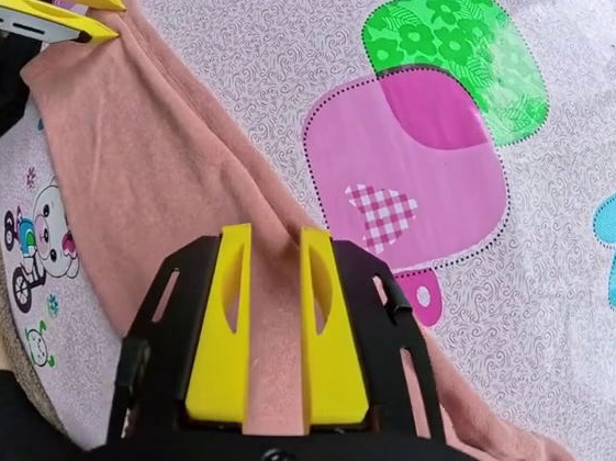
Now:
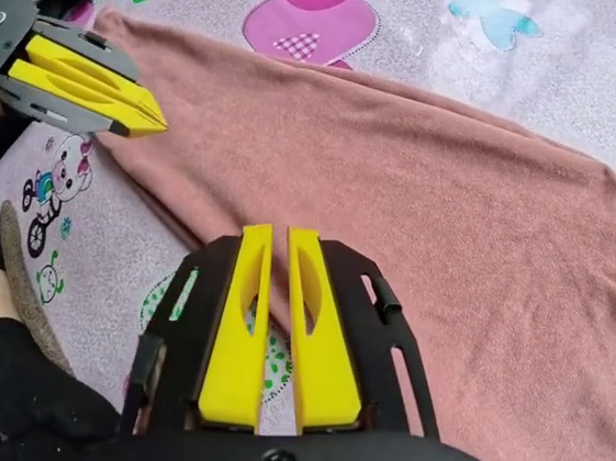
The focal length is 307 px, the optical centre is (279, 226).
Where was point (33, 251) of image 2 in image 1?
[20, 304]
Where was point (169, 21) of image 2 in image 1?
[193, 51]
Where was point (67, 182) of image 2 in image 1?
[51, 251]
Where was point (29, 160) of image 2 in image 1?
[8, 186]
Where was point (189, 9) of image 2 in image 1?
[227, 38]
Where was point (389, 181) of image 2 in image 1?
hidden
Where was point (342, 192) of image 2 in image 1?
hidden
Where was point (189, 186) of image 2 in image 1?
hidden
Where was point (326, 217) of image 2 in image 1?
out of view
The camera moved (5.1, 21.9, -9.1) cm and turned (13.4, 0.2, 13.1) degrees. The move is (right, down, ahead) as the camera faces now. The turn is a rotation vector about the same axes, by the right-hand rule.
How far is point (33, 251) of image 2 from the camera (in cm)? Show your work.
Match in image 1: (20, 304)
Lens distortion: too large to triangulate
Depth by eye: about 37.4 cm
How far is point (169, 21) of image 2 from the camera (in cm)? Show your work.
Match in image 1: (193, 51)
Lens distortion: too large to triangulate
Depth by eye: about 37.5 cm
